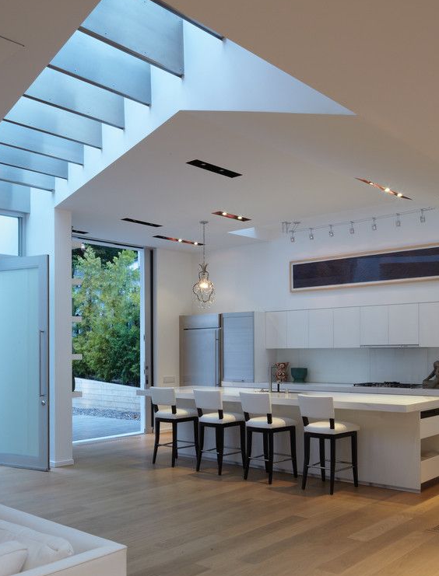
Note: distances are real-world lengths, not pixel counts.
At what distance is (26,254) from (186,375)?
11.6 feet

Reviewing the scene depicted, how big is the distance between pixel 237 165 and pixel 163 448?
4345 mm

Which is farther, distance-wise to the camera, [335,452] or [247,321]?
[247,321]

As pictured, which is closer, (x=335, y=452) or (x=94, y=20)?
(x=94, y=20)

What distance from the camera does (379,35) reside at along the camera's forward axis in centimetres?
235

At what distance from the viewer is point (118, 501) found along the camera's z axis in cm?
574

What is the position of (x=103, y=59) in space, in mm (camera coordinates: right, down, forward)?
(-882, -1744, 4830)

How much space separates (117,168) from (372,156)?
2601 mm

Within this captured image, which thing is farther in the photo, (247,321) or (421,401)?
(247,321)

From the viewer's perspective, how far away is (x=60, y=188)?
23.9ft

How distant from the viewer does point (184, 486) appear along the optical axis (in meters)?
6.30

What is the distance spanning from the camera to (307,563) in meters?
4.16

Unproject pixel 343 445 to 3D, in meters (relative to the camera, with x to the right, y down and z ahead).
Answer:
(1.26, 1.61, 6.52)

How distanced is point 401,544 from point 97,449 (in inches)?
198

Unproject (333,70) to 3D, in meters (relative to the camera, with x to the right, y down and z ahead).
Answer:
(0.48, -0.92, 2.71)

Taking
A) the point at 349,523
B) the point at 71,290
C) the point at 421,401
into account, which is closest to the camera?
the point at 349,523

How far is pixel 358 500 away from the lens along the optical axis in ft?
18.8

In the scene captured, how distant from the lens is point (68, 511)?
5417mm

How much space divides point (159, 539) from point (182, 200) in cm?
388

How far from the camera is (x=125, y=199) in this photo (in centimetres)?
722

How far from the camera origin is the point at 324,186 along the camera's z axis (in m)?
6.76

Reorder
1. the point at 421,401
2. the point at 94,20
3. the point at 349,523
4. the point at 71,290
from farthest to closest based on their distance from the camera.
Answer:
1. the point at 71,290
2. the point at 421,401
3. the point at 349,523
4. the point at 94,20

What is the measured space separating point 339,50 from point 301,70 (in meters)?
0.26
